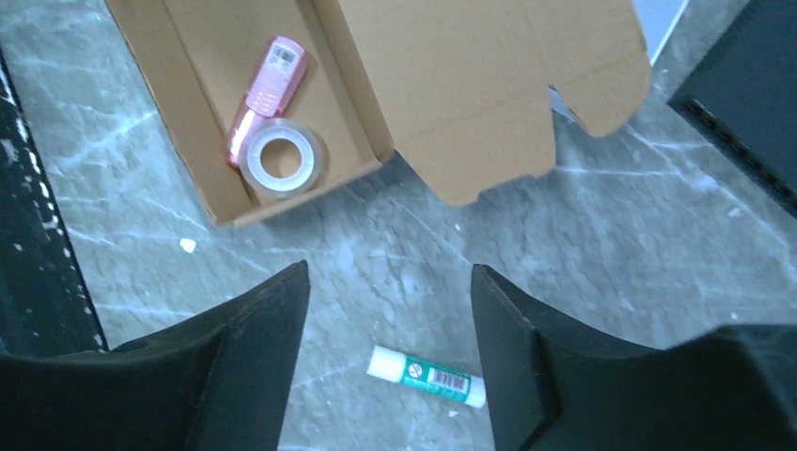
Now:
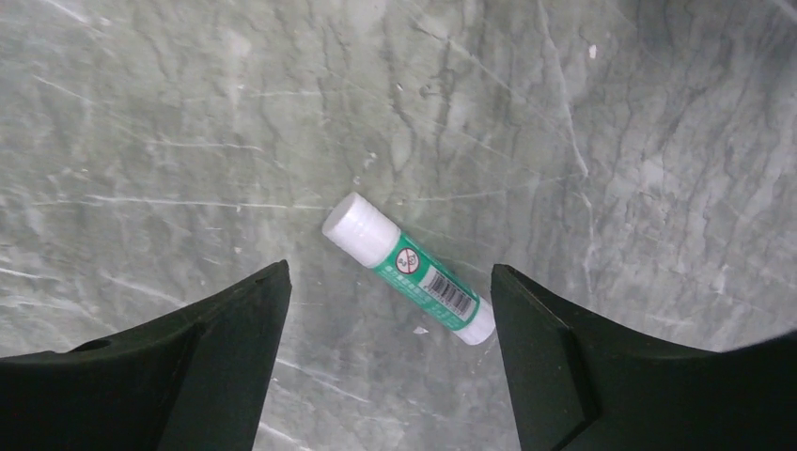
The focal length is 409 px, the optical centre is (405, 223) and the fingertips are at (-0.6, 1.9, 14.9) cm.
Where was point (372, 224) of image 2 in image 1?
[390, 358]
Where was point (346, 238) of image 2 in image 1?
[378, 370]
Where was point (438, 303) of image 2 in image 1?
[443, 388]
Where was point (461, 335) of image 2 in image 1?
[469, 403]
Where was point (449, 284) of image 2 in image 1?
[446, 374]
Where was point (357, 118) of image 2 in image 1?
[361, 308]
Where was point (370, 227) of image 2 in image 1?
[389, 360]
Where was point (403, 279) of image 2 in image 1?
[417, 381]
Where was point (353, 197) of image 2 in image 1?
[374, 348]
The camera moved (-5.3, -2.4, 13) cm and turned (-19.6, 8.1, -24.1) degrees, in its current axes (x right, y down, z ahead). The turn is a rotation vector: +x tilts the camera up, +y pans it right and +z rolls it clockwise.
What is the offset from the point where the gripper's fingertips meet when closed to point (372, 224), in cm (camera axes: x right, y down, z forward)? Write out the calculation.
Same point in image 1: (390, 358)
Lens distortion: small
Corrected for the turn = (390, 358) rotated by (19.6, -8.1, 24.1) degrees = (310, 189)
Disparity in x = 310 - 372 = -62 px
Pixels from centre = 310 - 405 = -95 px
Depth = (focal length × move right - pixels from centre × move ahead) / disparity = (409 × (-5.3) - (-95) × 13) / (-62) = (-2167.7 - (-1235)) / (-62) = -932.7 / (-62) = 15.0 cm
Right of the camera = (x - centre x) × depth / focal length = (372 - 405) × 15.0 / 409 = -1.2 cm
Down from the camera = (y - centre y) × depth / focal length = (224 - 223) × 15.0 / 409 = 0.0 cm
From the fingertips = (right, down, depth) - fingertips = (-1.2, 0.0, 15.0) - (-0.6, 1.9, 14.9) = (-0.6, -1.9, 0.1) cm
Would closing now pinch that exact spot? maybe
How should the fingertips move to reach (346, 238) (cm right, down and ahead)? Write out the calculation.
Same point in image 1: (378, 370)
Lens distortion: small
Corrected for the turn = (378, 370) rotated by (19.6, -8.1, 24.1) degrees = (295, 195)
Disparity in x = 295 - 346 = -51 px
Pixels from centre = 295 - 405 = -110 px
Depth = (focal length × move right - pixels from centre × move ahead) / disparity = (409 × (-5.3) - (-110) × 13) / (-51) = (-2167.7 - (-1430)) / (-51) = -737.7 / (-51) = 14.5 cm
Right of the camera = (x - centre x) × depth / focal length = (346 - 405) × 14.5 / 409 = -2.1 cm
Down from the camera = (y - centre y) × depth / focal length = (238 - 223) × 14.5 / 409 = 0.5 cm
From the fingertips = (right, down, depth) - fingertips = (-2.1, 0.5, 14.5) - (-0.6, 1.9, 14.9) = (-1.5, -1.4, -0.4) cm
Would closing now pinch that exact spot? maybe
